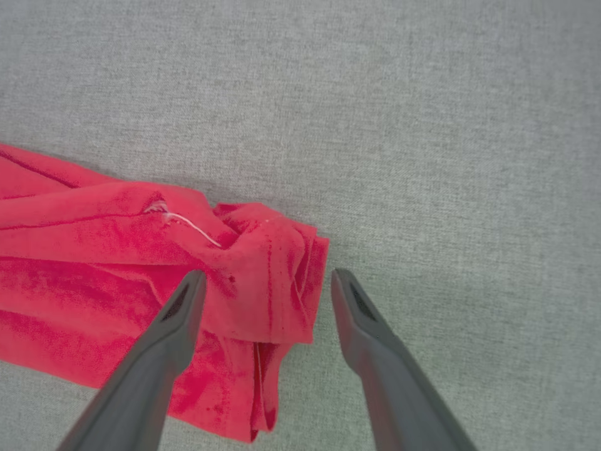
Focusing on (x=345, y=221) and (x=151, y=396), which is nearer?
(x=151, y=396)

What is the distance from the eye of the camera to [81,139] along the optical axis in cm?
15.5

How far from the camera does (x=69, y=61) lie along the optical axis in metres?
0.162

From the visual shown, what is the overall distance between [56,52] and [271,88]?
0.134m

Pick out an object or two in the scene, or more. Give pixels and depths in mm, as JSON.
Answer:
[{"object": "garment", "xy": [49, 250], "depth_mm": 131}]

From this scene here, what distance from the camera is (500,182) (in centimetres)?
15.2

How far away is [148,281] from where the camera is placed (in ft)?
0.436

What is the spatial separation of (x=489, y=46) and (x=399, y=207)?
96 millimetres

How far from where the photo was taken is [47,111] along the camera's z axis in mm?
157

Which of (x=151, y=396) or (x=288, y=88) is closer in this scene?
(x=151, y=396)

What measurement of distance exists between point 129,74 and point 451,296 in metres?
0.198

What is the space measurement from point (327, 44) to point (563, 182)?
13.0cm

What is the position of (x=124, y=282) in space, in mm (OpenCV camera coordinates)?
(-85, 28, 140)

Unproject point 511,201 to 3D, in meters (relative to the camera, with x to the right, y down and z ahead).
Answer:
(0.095, -0.011, 0.151)

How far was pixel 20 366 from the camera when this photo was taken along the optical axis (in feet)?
0.494

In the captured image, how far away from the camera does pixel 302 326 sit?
13.3cm

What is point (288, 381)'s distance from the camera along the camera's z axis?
14.6 cm
